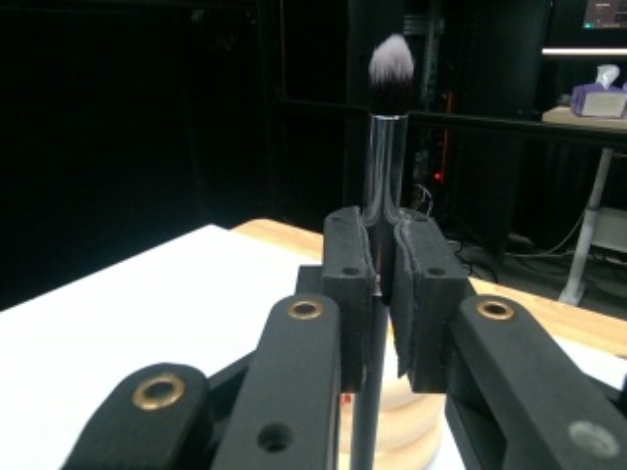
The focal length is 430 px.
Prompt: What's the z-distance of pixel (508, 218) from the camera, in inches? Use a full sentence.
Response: Along the camera's viewing axis, pixel (508, 218) is 60 in out.

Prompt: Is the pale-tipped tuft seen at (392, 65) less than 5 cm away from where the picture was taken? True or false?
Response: false

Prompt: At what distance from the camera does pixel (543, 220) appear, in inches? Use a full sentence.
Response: Pixel (543, 220) is at a depth of 70 in.

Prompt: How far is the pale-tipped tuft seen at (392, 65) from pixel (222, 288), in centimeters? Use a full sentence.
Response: The segment joining the pale-tipped tuft seen at (392, 65) and pixel (222, 288) has a length of 43 cm.

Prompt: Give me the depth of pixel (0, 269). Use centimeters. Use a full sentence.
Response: The distance from the camera to pixel (0, 269) is 109 cm.

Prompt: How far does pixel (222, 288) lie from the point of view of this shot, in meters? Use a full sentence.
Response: Pixel (222, 288) is at a depth of 0.49 m.

